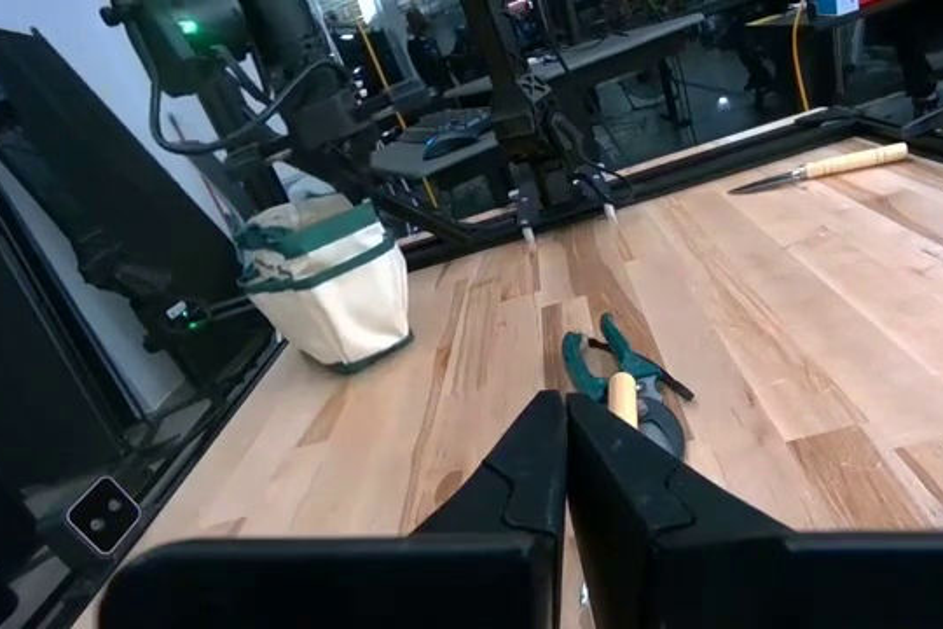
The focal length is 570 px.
[request] To hold on to the wooden handle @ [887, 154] with a single half-width crop, which side should I cut away, left or right?
[reply] left
[request] Was the camera aimed too far left to have the wooden handle centred?
[reply] yes
